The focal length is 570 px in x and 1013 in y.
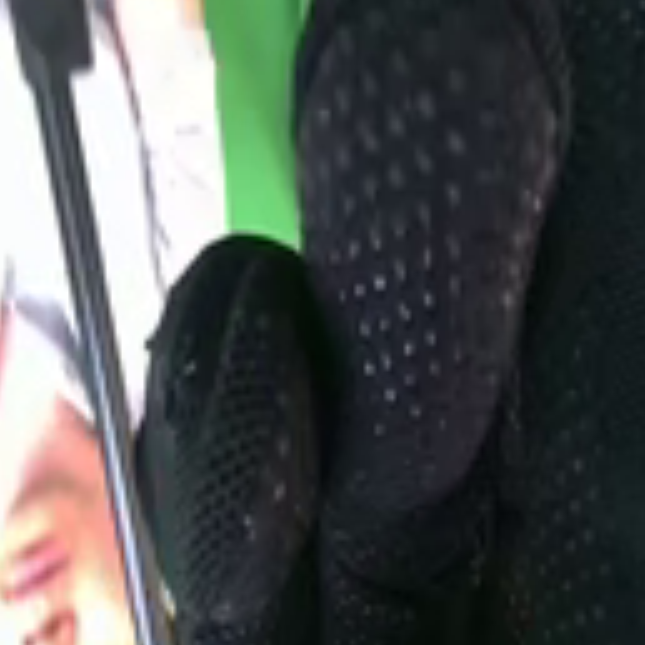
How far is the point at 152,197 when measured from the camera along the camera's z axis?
641 mm

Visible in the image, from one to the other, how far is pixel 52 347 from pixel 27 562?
4.45 inches

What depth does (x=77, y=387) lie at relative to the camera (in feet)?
1.92

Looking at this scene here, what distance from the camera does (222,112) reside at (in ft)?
3.95

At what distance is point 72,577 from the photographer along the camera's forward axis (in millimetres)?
536

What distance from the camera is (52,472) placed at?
560 mm

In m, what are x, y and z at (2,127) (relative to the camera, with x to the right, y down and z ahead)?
(-0.273, -0.095, 0.546)

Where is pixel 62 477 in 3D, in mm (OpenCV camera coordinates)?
(-233, 80, 559)

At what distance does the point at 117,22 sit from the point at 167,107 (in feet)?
0.21

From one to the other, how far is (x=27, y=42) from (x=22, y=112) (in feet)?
0.89

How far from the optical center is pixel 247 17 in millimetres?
1218

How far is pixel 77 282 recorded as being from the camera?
0.35 m

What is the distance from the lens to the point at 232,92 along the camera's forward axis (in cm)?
121.2

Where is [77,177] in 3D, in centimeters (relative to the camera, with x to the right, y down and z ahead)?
(-13.1, -4.4, 33.7)

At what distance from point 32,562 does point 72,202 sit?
0.904ft

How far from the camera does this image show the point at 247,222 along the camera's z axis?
4.016 ft
